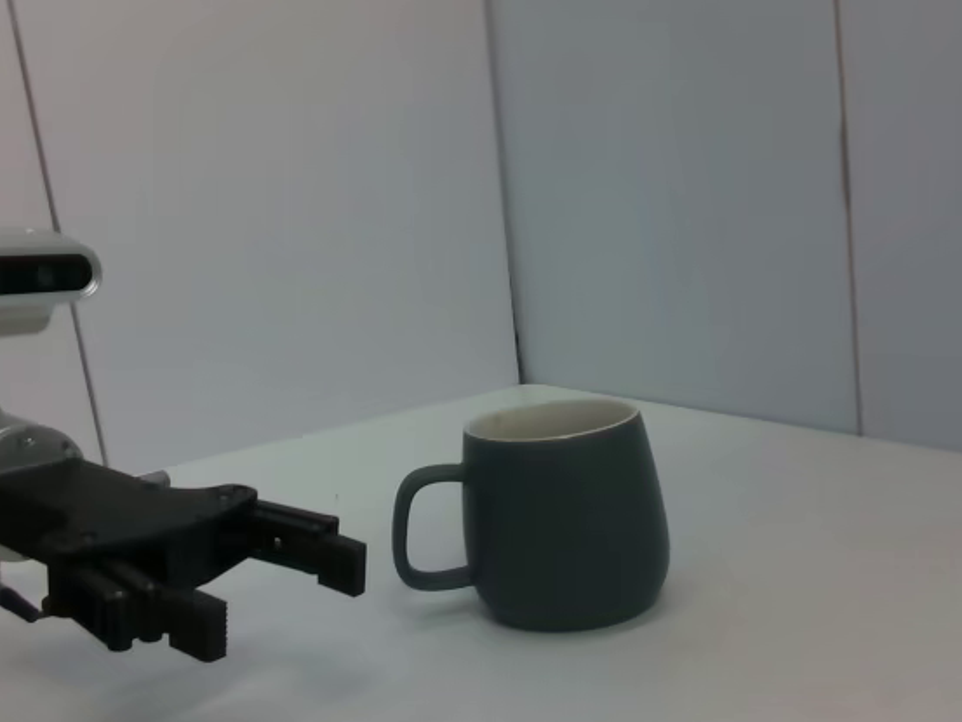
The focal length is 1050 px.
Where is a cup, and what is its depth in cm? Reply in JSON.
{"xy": [566, 533], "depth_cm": 45.9}
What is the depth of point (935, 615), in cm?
43.8
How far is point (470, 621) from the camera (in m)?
0.49
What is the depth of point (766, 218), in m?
0.74
